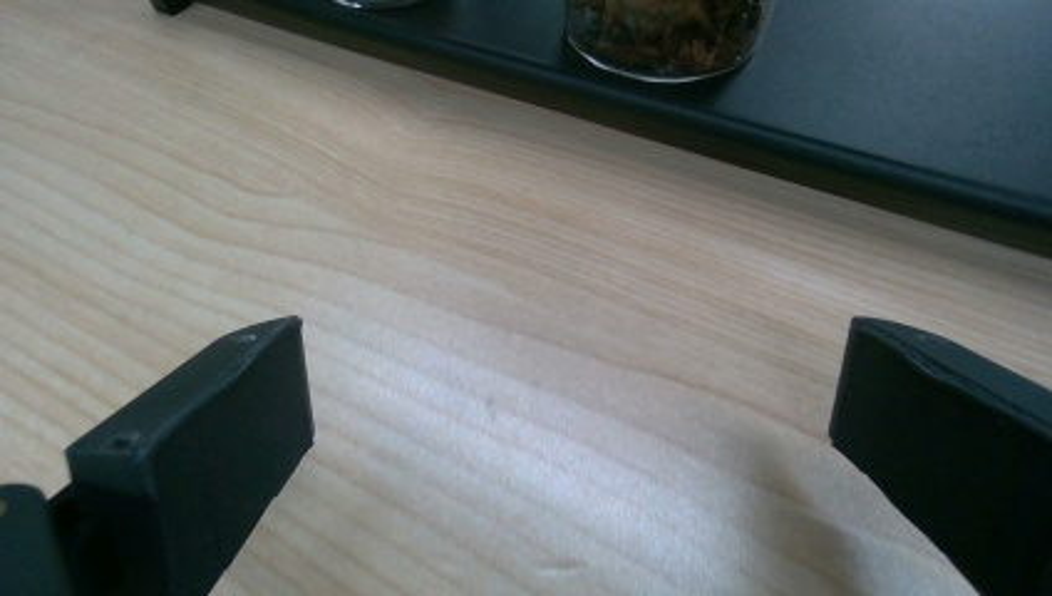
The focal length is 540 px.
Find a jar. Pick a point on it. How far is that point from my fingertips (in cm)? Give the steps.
Where the fingertips would meet: pixel (567, 329), depth ≈ 11.2 cm
Jar: pixel (656, 40), depth ≈ 15.5 cm
Ahead = object depth - fingertip depth = 15.5 - 11.2 = 4.3 cm
Right of the fingertips ≈ 2.9 cm
Down from the fingertips ≈ -8.0 cm
Total distance = √(ahead² + right² + down²) = √(4.3² + 2.9² + (-8.0)²) = 9.5 cm
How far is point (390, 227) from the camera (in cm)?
14.6
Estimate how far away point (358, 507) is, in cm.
10.5
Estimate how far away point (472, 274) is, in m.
0.136
